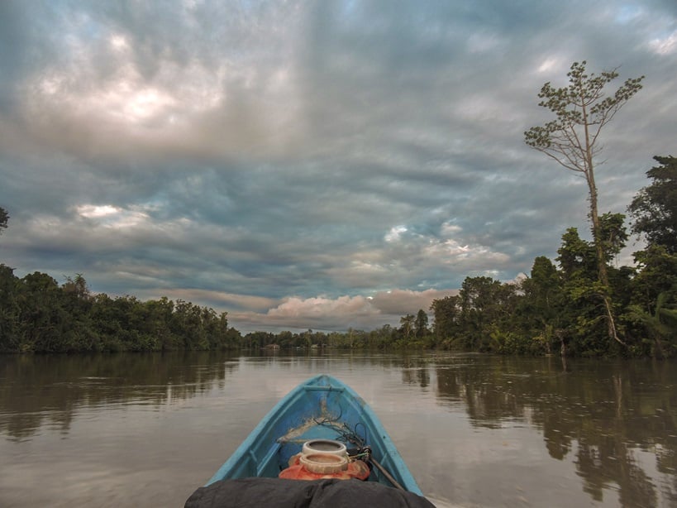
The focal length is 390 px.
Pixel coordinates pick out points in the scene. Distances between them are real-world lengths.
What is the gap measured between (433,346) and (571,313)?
4321 cm

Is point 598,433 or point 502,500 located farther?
point 598,433

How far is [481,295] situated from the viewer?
182 feet

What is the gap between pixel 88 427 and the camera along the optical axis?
6.64 m

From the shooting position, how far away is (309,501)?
5.77 ft

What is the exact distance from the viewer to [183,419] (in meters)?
7.38

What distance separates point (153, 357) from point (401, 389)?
33.1 metres

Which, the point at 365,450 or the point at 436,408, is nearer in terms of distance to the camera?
the point at 365,450

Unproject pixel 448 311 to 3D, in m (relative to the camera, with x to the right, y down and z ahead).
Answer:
(17.26, 9.02, 60.59)

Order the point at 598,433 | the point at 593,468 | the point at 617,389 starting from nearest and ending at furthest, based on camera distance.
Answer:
the point at 593,468 → the point at 598,433 → the point at 617,389

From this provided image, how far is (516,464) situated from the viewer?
15.1 ft

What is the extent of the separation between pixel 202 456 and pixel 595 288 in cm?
2383

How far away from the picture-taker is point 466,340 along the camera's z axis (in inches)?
2147

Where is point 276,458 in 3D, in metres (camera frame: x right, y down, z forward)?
(-0.65, 2.16, 4.07)

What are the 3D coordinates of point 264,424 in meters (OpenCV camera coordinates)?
(-0.82, 1.87, 4.24)

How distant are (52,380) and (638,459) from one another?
16.7 meters

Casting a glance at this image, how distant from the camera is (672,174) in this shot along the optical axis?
2250 centimetres

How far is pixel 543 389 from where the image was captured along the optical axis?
1109 cm

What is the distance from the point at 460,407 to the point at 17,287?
4051 cm

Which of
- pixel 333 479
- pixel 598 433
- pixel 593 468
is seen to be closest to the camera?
pixel 333 479

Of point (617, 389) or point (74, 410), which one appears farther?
point (617, 389)

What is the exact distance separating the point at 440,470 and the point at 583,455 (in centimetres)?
197

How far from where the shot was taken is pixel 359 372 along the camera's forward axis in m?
18.3
